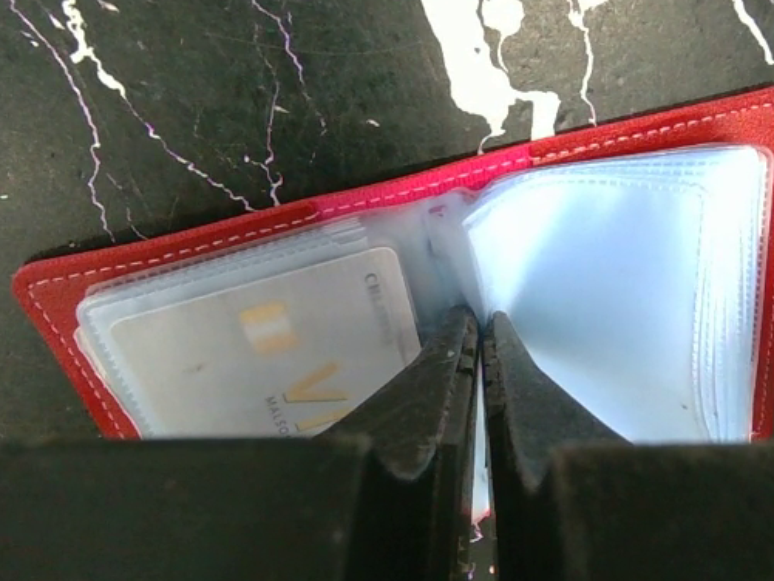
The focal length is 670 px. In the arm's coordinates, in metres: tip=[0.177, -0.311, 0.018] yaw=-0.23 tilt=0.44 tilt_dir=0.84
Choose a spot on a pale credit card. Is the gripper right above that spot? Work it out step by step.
Pale credit card: at (252, 360)
Where the gripper would land: (474, 314)
Gap right in the picture ≈ -0.048 m
Gap up in the picture ≈ 0.001 m
Picture right, in the arm's axes = (cos(yaw), sin(yaw)) = (cos(-0.23), sin(-0.23)) = (0.974, -0.228)
Picture up, in the arm's axes = (-sin(yaw), cos(yaw)) = (0.228, 0.974)
Move = gap right × picture right + gap up × picture up = -0.048 × (0.974, -0.228) + 0.001 × (0.228, 0.974) = (-0.047, 0.012) m
Target = tip + move = (0.177, -0.311) + (-0.047, 0.012) = (0.130, -0.299) m
Distance to move = √((-0.047)² + 0.012²) = 0.049 m
Lined up (within 0.02 m)? 0.049 ≥ 0.02, so no
